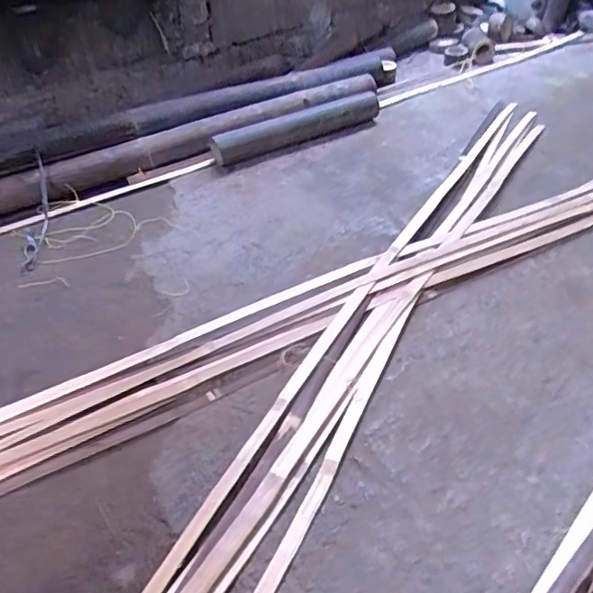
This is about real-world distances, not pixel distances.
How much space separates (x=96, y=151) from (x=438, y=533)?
41.08 inches

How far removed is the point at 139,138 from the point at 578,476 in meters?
1.10

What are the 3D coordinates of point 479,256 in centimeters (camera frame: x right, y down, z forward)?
(32.5, -7.1, 97.7)

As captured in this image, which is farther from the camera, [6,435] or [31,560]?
[6,435]

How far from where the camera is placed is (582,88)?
5.013ft

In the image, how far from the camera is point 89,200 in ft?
4.00

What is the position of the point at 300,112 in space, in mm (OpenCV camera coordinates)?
(10, -464, 1385)

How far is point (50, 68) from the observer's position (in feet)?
4.18

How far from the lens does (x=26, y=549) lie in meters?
0.63

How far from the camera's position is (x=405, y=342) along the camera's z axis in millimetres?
843

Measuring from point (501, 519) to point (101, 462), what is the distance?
0.49m

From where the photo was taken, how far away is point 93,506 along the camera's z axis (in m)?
0.66

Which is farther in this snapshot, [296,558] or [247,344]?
[247,344]

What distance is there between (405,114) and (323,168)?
0.36 m

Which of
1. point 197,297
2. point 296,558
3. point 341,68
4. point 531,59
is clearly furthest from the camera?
point 531,59

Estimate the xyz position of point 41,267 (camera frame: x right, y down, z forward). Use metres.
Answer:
(-0.486, -0.056, 1.047)

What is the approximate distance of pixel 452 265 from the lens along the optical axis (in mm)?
959

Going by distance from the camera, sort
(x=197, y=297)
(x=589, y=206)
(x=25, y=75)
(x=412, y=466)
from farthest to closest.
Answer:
(x=25, y=75) → (x=589, y=206) → (x=197, y=297) → (x=412, y=466)

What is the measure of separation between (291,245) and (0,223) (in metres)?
0.64

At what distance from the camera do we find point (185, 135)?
131.4 cm

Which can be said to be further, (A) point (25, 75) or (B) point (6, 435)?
(A) point (25, 75)

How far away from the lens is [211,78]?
5.020ft

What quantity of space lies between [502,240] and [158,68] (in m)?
0.99
